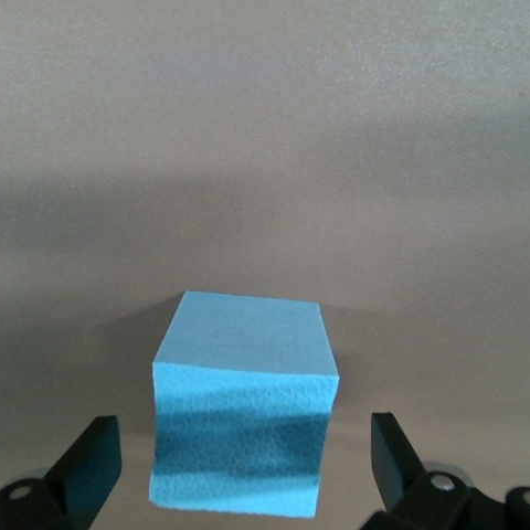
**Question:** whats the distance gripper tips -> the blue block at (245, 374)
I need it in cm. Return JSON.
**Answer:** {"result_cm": 4.1}

